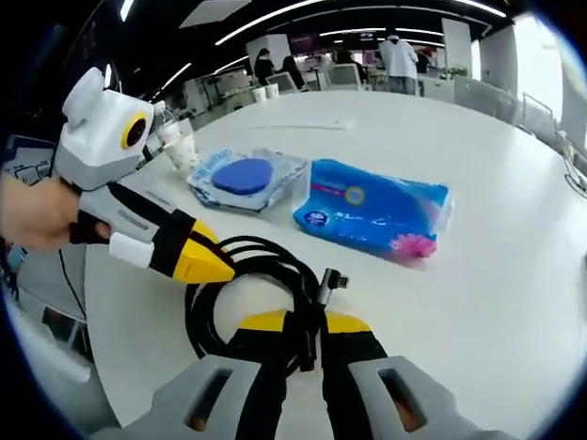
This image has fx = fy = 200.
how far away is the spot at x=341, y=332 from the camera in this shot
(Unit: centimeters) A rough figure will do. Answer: Roughly 8 cm.
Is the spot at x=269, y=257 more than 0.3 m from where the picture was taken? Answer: No.
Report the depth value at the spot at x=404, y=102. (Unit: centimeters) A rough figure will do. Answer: Roughly 52 cm.
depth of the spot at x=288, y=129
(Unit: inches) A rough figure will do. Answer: Roughly 17 in.
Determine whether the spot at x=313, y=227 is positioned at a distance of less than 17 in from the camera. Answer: Yes.
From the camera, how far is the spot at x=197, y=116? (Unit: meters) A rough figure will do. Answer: Roughly 4.28 m.
